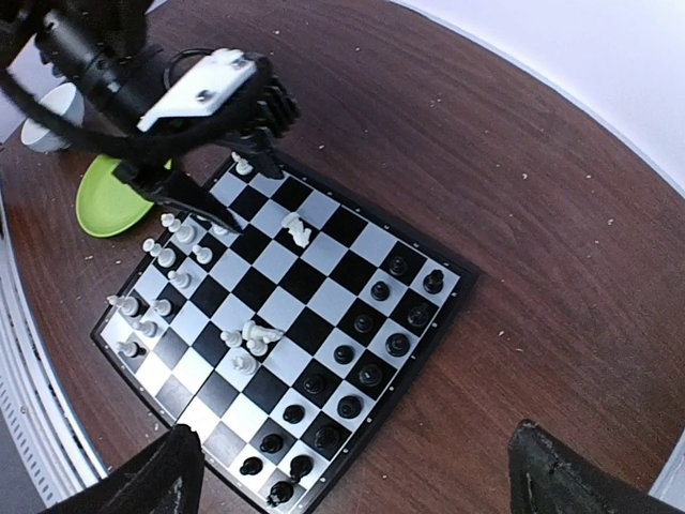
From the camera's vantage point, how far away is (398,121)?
393 mm

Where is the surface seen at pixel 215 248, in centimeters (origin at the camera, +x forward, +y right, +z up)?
(33.5, -12.7, 0.5)

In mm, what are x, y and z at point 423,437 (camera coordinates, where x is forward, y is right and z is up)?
(276, 63, -154)

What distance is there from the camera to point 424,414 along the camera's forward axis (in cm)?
28.3

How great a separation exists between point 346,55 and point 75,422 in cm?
56.6

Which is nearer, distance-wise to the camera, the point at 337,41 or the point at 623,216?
the point at 623,216

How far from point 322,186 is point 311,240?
0.059 meters

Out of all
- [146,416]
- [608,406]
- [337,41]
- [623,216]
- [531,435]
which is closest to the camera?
[531,435]

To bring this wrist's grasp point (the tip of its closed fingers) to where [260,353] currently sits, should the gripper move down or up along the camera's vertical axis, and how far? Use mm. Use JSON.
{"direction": "down", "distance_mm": 29}

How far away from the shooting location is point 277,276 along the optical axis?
32.0 centimetres

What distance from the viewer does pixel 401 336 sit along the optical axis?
284 millimetres

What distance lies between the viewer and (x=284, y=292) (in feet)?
1.030

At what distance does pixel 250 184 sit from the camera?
14.10 inches

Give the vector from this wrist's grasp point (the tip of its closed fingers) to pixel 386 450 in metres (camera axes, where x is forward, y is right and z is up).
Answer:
(0.182, 0.031, -0.110)

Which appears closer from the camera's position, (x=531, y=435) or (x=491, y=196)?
(x=531, y=435)

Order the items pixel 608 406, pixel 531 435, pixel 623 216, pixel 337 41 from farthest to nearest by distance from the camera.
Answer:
pixel 337 41, pixel 623 216, pixel 608 406, pixel 531 435

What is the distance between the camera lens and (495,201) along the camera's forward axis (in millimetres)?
347

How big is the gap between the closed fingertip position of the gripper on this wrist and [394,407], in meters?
0.197

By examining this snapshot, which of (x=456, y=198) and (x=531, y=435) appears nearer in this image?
(x=531, y=435)

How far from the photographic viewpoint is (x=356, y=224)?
333 mm

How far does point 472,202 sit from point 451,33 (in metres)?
0.290

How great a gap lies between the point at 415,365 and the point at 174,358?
8.46 inches

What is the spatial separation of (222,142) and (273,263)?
0.564 ft

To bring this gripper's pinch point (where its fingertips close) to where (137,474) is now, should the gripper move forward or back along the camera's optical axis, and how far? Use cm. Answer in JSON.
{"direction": "back", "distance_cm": 3.0}

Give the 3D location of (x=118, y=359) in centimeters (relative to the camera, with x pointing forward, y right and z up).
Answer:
(30.3, -22.9, -10.5)

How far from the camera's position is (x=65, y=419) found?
298mm
